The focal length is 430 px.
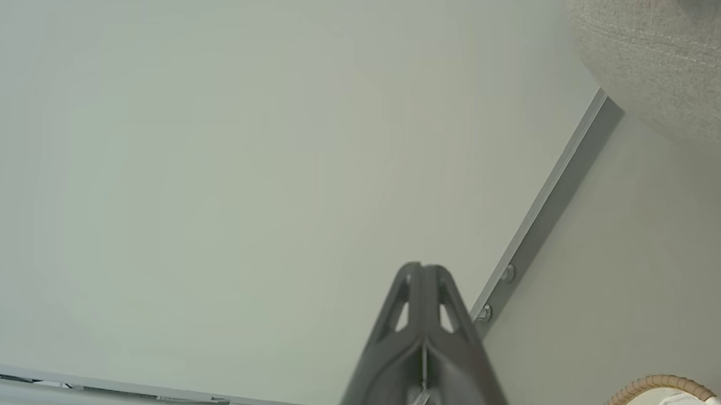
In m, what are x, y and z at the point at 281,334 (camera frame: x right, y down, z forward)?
(-0.148, 0.249, 0.806)

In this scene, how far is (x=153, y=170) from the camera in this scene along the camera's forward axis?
2.120 feet

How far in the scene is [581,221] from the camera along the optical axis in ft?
2.28

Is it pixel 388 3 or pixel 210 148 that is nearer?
pixel 388 3

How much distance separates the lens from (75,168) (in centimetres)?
63.1

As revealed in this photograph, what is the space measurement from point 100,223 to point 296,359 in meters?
0.41

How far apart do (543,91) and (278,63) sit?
0.39 m

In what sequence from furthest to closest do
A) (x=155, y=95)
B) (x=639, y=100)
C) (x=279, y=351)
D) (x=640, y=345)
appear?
(x=279, y=351) → (x=155, y=95) → (x=640, y=345) → (x=639, y=100)

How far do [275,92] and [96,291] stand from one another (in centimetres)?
44.2

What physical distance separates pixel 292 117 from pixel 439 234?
0.31 meters

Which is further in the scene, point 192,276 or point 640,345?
point 192,276

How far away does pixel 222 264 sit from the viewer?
728 mm

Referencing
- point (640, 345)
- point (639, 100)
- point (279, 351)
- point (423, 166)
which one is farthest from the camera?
point (279, 351)

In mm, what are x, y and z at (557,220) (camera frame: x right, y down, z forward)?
(365, 33, 761)

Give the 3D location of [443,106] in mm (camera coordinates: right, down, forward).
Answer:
(123, -142, 639)

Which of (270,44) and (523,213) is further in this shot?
(523,213)

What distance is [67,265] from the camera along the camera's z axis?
0.70 metres

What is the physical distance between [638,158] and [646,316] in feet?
0.79

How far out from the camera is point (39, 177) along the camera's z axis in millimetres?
631

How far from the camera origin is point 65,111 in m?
0.60

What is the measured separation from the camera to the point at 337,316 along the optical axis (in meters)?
0.80

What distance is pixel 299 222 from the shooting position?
70.7 cm

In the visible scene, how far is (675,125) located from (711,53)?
0.08m
